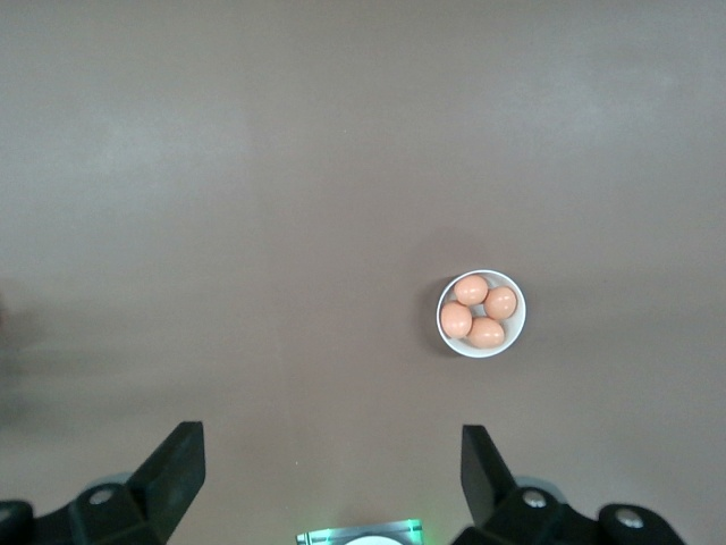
**Question:** what depth is point (450, 66) at
**Answer:** 565 mm or so.

**Question:** Range to point (587, 165)?
**Answer:** Roughly 591 mm from the viewpoint.

**Question:** Give the depth of point (427, 302) relative to the camera.
**Answer:** It's roughly 616 mm from the lens.

**Question:** Point (100, 359): less than 450 mm from camera? True or false?
**Answer:** false

**Question:** What distance separates point (616, 212) from the camera?
**Answer:** Estimated at 603 mm.

**Question:** What distance separates point (65, 353) from the camera?
**Answer:** Somewhere near 613 mm.

**Question:** How far does point (656, 380) lie from the point of view of this shot?
**Answer:** The depth is 646 mm.

